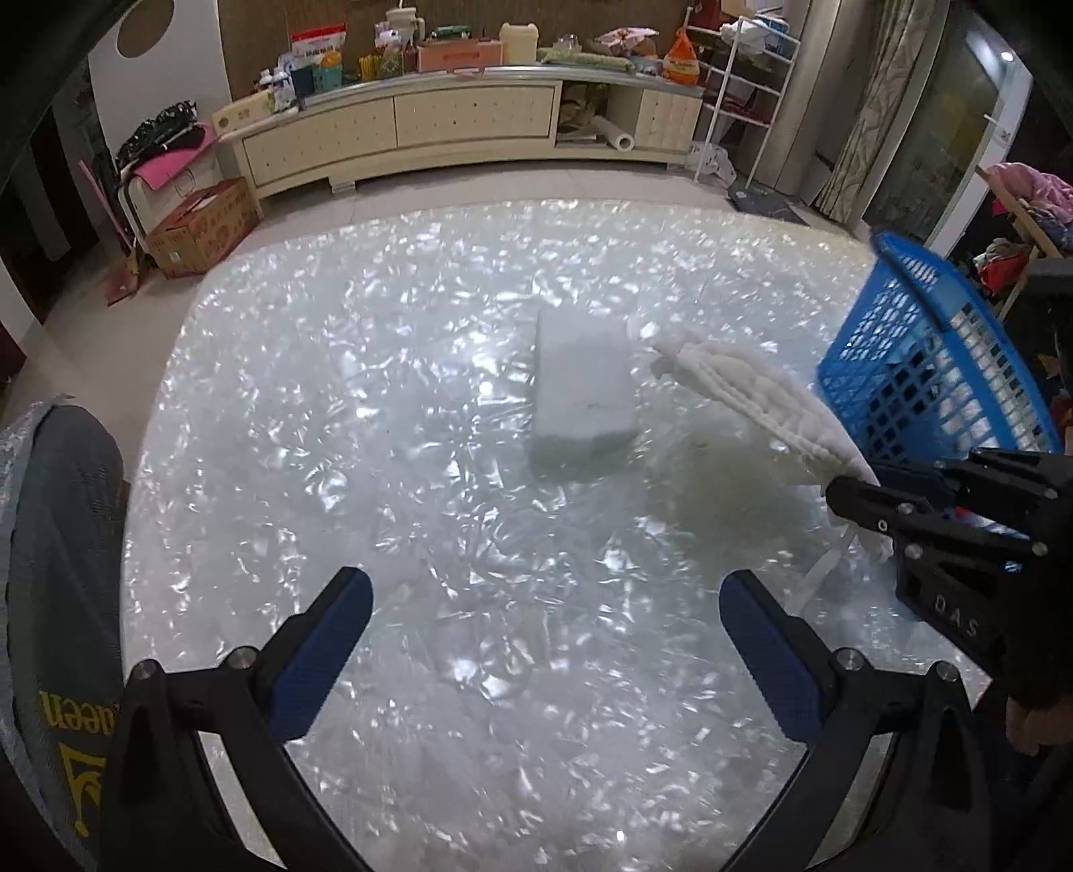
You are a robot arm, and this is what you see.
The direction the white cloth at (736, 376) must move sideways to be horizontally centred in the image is left.
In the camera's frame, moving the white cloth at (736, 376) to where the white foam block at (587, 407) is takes 7.3 centimetres to the left, 1.4 centimetres down and 3.0 centimetres forward.
